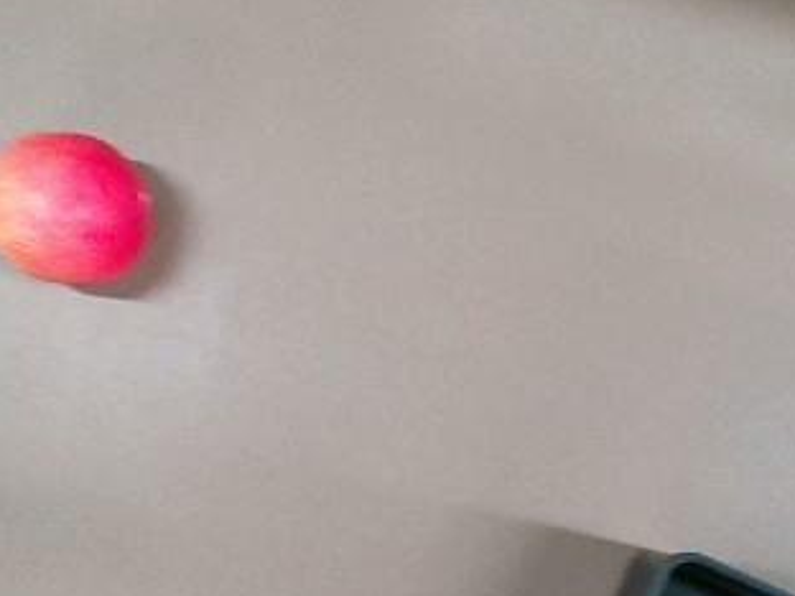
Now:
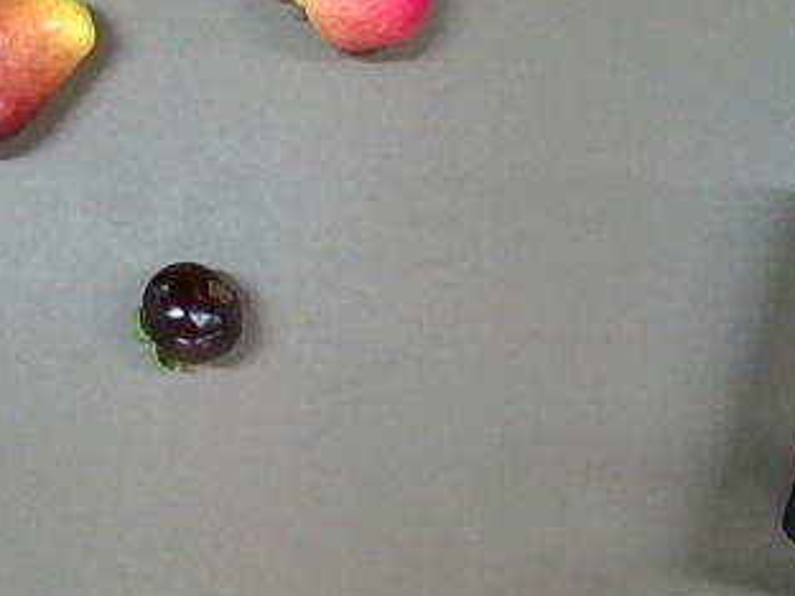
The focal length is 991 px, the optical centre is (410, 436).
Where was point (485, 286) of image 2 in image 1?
[168, 566]
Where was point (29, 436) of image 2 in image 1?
out of view
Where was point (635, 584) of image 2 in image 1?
out of view
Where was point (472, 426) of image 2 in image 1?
out of view
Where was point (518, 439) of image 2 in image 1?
out of view
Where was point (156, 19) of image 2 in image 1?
out of view
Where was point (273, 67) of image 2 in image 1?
out of view
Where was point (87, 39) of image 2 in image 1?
out of view
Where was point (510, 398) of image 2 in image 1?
out of view
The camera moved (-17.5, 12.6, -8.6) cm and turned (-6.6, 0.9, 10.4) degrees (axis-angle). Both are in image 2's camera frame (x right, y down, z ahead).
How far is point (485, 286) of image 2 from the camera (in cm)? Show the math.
Same point in image 1: (168, 566)
Lens distortion: small
Without the rotation = (168, 566) rotated by (6.6, -0.9, -10.4) degrees = (171, 495)
Shift in x = 171 - 485 = -314 px
Pixels from centre = 171 - 410 = -239 px
Depth = (focal length · move right - pixels from centre · move ahead) / shift = (991 · (-17.5) - (-239) · (-8.6)) / (-314) = (-17342.5 - 2055.4) / (-314) = -19397.9 / (-314) = 61.8 cm
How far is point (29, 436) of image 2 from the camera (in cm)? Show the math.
Same point in image 1: out of view, so can't triangulate
Depth by eye ≈ 63.5 cm
